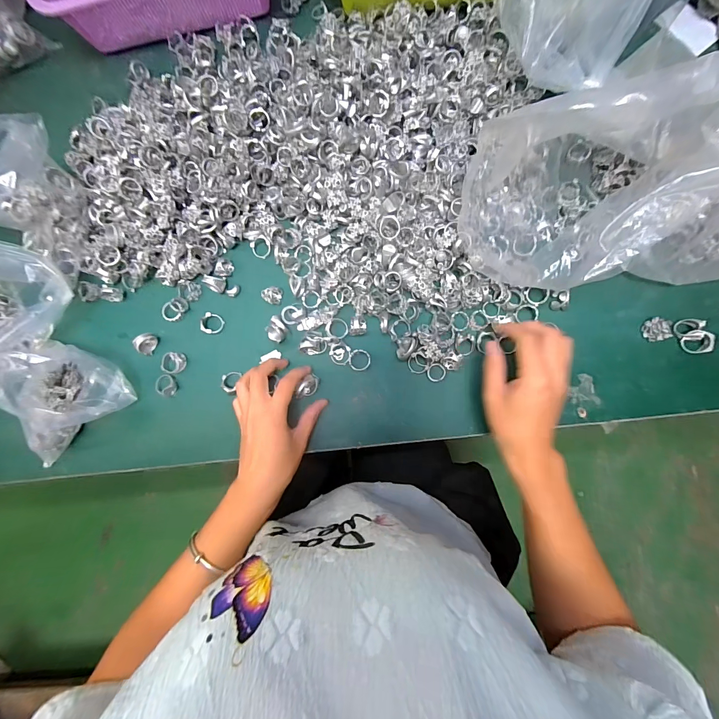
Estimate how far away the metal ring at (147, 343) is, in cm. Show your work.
Edges: (132, 344), (158, 344)
Actual span: about 3.1 cm
Apparent span = 158 - 132 = 26 px
Focal length: about 350 px
Distance = focal length * actual span / apparent span = 350 * 3.1 / 26 = 41.7 cm
